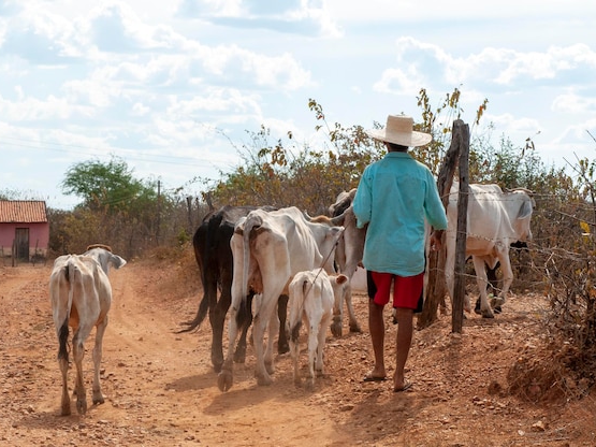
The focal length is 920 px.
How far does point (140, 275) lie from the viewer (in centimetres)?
2860

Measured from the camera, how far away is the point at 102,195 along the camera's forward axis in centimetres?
5494

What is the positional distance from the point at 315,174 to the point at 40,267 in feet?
81.6

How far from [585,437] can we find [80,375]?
4322 mm

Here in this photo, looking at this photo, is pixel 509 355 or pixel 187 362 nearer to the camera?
pixel 509 355

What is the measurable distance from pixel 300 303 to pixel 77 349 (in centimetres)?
216

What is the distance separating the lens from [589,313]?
6982mm

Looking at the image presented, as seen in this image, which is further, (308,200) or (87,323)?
(308,200)

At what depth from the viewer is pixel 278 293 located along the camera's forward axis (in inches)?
371

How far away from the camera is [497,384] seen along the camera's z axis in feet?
23.9

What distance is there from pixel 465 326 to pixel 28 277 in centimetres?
2360

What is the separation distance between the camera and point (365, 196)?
7.78 m

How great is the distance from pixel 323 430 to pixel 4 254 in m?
41.9

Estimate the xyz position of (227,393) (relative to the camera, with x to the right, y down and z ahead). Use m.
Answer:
(-0.67, 1.61, 8.70)

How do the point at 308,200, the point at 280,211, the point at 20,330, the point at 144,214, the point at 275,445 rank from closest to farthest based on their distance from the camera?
the point at 275,445
the point at 280,211
the point at 20,330
the point at 308,200
the point at 144,214

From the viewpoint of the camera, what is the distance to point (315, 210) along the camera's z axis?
60.0ft

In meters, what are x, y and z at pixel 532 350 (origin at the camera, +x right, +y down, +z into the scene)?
(1.92, 1.04, 7.57)

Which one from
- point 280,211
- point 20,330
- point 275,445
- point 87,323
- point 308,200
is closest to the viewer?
point 275,445

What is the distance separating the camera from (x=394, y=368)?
8855 mm

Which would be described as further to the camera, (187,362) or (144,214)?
(144,214)

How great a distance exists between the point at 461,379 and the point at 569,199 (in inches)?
74.6

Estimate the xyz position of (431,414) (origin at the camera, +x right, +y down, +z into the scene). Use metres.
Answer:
(1.01, 1.45, 7.01)

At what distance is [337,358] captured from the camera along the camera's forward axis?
9919 mm
